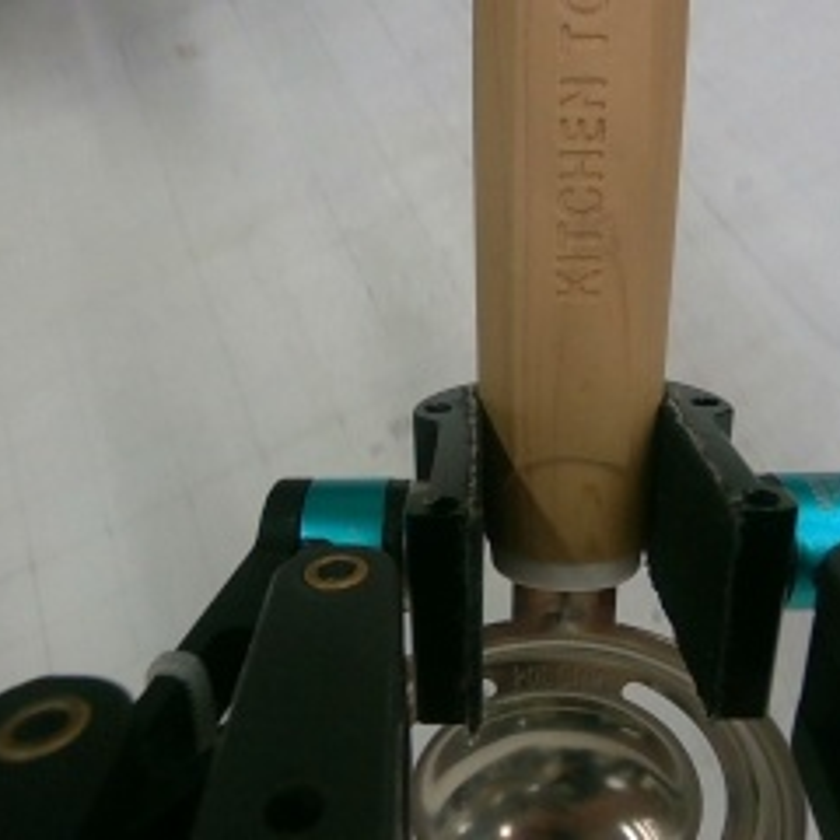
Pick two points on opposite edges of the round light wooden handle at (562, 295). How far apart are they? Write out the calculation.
True span ≈ 2.3 cm
Opposite edges: (477, 295), (670, 295)
Apparent span = 670 − 477 = 193 px
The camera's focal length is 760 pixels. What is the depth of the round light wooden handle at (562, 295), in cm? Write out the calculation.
Depth = focal length × true span / apparent span = 760 × 2.3 / 193 = 9.1 cm
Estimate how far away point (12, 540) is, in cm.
21.6
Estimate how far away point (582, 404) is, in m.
0.093
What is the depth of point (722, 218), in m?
0.224
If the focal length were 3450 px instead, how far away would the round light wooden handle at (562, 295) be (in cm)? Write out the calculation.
Depth = focal length × true span / apparent span = 3450 × 2.3 / 193 = 41.1 cm
